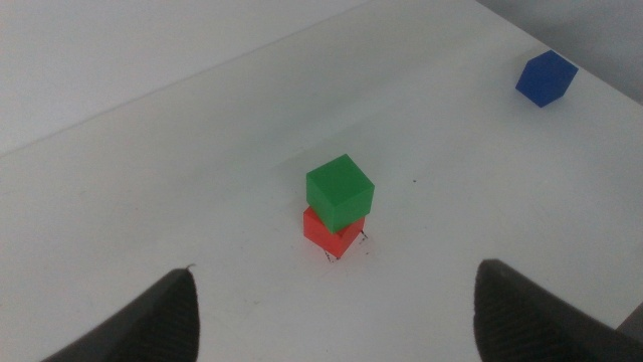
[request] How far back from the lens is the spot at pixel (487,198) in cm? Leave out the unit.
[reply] 57.1
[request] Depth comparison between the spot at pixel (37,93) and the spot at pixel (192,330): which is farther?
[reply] spot at pixel (37,93)
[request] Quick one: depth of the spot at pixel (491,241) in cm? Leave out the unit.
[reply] 53.5
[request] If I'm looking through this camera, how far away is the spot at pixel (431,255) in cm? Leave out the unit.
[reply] 52.3
